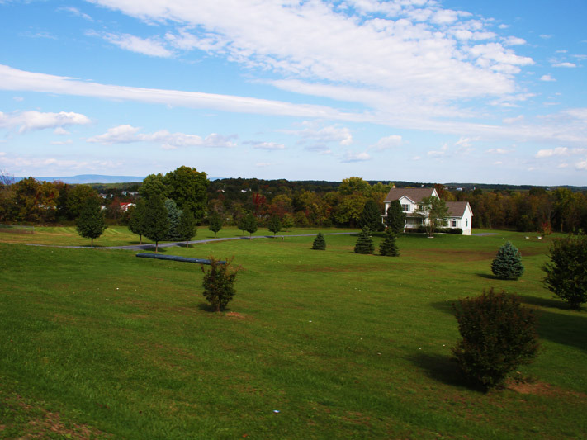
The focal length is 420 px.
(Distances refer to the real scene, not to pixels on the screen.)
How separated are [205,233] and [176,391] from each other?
222 feet

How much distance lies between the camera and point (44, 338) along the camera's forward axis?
30.3 ft

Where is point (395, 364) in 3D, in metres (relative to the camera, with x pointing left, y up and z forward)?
(-2.56, -3.66, 10.66)

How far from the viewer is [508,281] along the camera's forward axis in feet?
101

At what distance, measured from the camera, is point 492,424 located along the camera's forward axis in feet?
24.5

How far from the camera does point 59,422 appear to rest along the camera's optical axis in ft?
18.8

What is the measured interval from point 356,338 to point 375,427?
19.5 feet

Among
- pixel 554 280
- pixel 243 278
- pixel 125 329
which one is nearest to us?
pixel 125 329

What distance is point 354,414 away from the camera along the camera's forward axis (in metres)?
7.39

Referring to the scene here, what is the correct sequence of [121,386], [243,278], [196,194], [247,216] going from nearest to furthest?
[121,386]
[243,278]
[247,216]
[196,194]

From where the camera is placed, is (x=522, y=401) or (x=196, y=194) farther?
(x=196, y=194)

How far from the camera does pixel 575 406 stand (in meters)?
8.53

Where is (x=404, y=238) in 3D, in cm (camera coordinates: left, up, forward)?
(-1883, -323, 7139)

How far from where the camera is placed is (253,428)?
653 centimetres

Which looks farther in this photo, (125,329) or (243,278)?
(243,278)

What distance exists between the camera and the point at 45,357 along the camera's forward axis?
807 cm

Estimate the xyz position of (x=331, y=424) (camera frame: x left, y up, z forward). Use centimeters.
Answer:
(-62, -336, 689)

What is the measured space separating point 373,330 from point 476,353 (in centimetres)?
544

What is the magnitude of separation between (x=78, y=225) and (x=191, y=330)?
116 ft

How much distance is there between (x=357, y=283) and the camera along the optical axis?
26.6 metres

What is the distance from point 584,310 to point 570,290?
1249 mm

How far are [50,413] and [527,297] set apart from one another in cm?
2515
